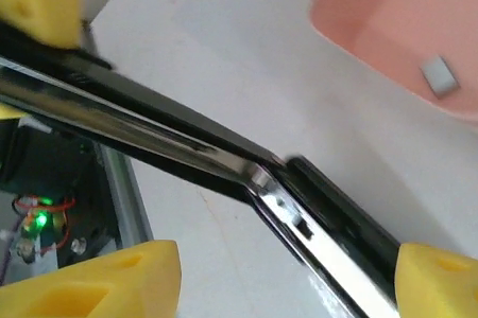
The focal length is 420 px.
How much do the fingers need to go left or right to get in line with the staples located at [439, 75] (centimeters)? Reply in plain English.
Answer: Measured left/right from the fingertips, the staples located at [439, 75] sits 7.8 centimeters right.
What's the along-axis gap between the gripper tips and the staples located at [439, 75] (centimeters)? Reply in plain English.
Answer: The staples located at [439, 75] lies ahead of the gripper tips, along the gripper axis, by 13.3 centimeters.
